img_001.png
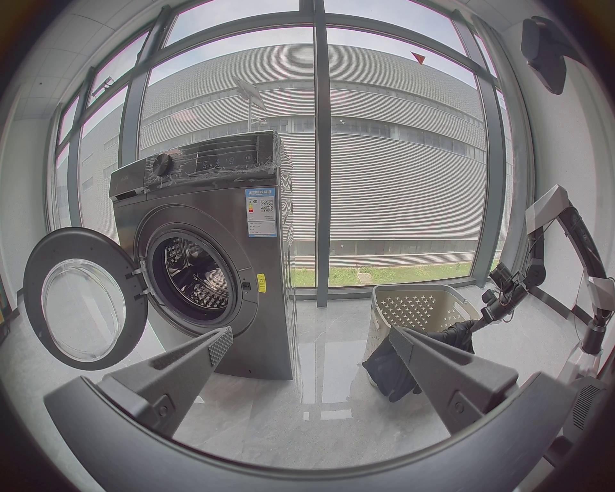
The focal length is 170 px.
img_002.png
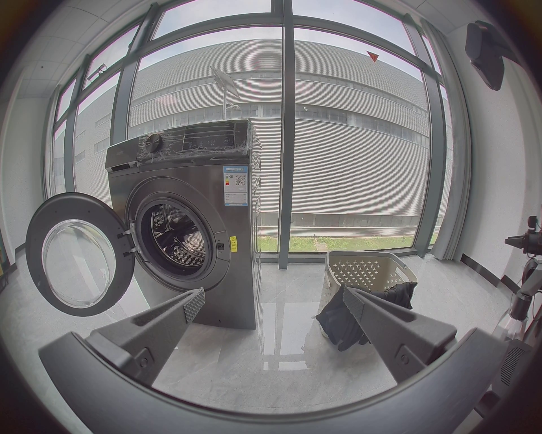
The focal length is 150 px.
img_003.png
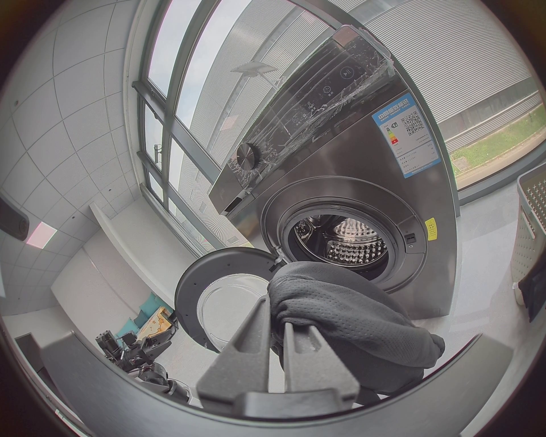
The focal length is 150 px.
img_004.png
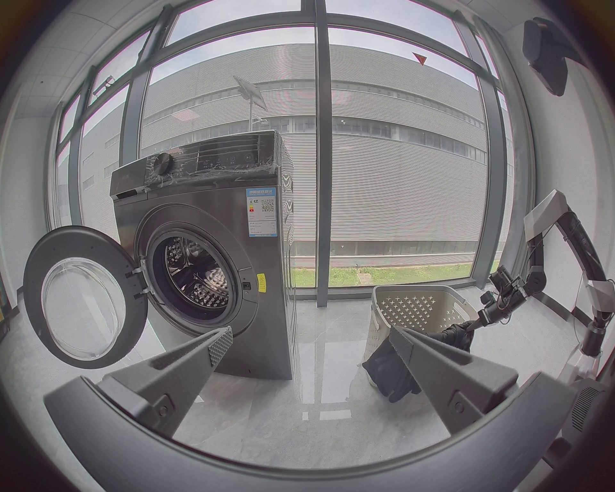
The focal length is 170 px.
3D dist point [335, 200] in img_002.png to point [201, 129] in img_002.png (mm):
1004
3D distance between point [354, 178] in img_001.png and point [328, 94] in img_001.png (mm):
498
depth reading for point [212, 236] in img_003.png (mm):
2611
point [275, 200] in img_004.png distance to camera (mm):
352
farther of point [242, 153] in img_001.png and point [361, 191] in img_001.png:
point [361, 191] in img_001.png
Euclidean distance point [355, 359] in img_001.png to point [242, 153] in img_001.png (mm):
873
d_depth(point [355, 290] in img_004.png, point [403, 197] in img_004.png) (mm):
163
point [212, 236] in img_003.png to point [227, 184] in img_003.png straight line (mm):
2463
